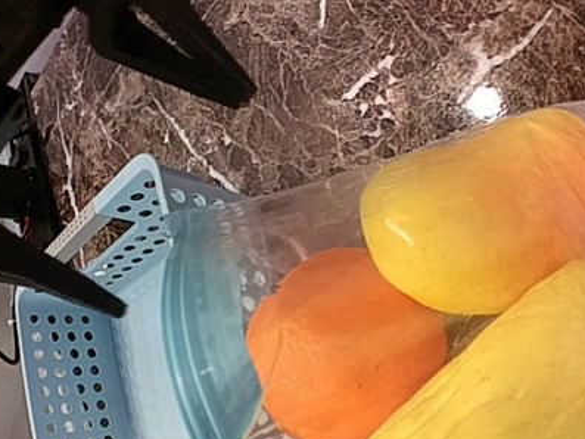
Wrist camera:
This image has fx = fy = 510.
### Measure how far pixel (75, 72) and pixel (512, 61) are from each other. Measure in millimetres.
469

### Measure how far pixel (37, 346) and pixel (265, 174) are from each other. Measure in millimetres.
223

### Measure how far pixel (414, 109) and pixel (212, 192) are from each other. Measure in millimetres.
118

### Which is the closer of the two, pixel (512, 61) or pixel (212, 192)?
pixel (512, 61)

### Looking at this photo, what's the depth of pixel (75, 72), in millimetres?
521

### Is pixel (265, 174) less than 200 mm away from where the picture was taken? Write 1 for yes and 0 for no.
0

### Which is farther away in this picture, pixel (435, 128) or pixel (37, 346)?
pixel (37, 346)

### What depth would a depth sensor at the camera report for pixel (414, 109), in millimetres?
260

